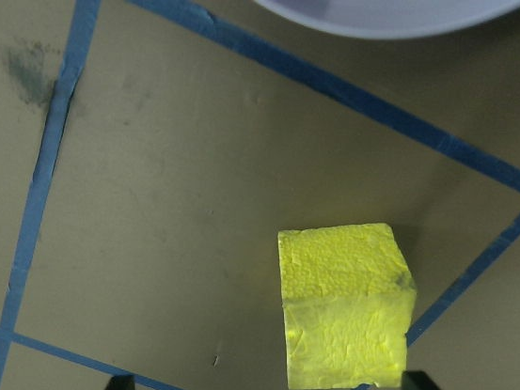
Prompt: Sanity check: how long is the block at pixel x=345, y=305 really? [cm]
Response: About 7.7 centimetres

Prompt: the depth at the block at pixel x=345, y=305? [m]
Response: About 0.181 metres

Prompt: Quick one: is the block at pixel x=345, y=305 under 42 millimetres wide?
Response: No

